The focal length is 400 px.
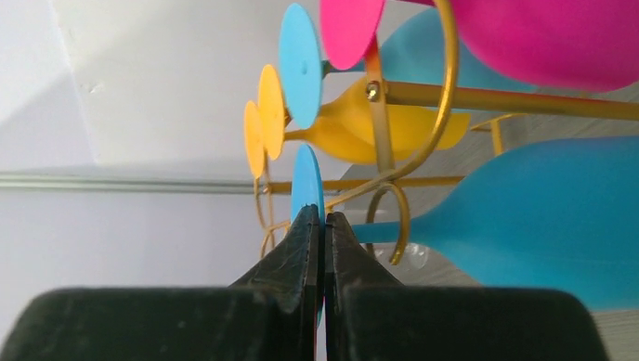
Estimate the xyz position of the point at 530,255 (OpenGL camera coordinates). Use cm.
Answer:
(7.8, -2.8, -14.6)

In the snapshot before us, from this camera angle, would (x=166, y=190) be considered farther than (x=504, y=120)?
Yes

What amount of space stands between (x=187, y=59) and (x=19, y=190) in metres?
0.579

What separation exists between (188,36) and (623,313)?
0.644 m

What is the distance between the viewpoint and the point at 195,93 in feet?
2.388

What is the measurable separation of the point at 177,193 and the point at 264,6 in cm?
61.3

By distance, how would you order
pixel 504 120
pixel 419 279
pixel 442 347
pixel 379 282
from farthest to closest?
pixel 419 279 → pixel 504 120 → pixel 379 282 → pixel 442 347

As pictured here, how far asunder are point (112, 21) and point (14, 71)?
8.17 inches

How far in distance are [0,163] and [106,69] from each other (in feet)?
1.434

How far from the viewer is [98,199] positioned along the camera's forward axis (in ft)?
3.169

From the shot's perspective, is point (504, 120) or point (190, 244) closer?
point (504, 120)

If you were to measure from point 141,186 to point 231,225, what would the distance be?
0.787 ft

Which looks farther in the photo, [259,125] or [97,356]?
[259,125]

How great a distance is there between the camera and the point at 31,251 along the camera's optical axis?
2.884 ft

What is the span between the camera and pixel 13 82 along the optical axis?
2.152 feet

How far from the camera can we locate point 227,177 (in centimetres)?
105.4

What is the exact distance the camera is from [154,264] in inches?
37.32

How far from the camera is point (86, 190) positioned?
96.3 cm

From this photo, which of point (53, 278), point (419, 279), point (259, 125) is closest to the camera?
point (259, 125)

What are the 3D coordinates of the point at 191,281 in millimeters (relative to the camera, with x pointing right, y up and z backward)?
(-299, -237, -958)

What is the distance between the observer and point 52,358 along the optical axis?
0.031 meters

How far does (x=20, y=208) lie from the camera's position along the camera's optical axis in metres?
0.906

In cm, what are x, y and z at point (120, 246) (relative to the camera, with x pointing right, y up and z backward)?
(-45.8, -15.1, -94.0)
